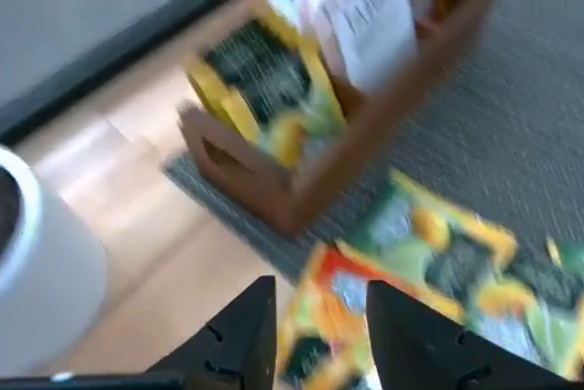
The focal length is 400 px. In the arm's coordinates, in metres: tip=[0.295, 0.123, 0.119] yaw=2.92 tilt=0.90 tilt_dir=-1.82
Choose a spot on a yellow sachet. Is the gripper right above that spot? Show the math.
Yellow sachet: pixel (264, 91)
Where the gripper would land: (304, 376)
Error right in the image ~ -0.023 m
Error up in the image ~ 0.120 m
Image right, in the arm's axes = (cos(yaw), sin(yaw)) = (cos(2.92), sin(2.92)) = (-0.976, 0.220)
Image up, in the arm's axes = (-sin(yaw), cos(yaw)) = (-0.220, -0.976)
Move = error right * image right + error up * image up = -0.023 * (-0.976, 0.220) + 0.120 * (-0.220, -0.976) = (-0.004, -0.122) m
New position = tip + move = (0.295, 0.123) + (-0.004, -0.122) = (0.291, 0.001) m
Length of the move = sqrt((-0.004)**2 + (-0.122)**2) = 0.122 m
Lined up (within 0.02 m)? 0.122 >= 0.02, so no
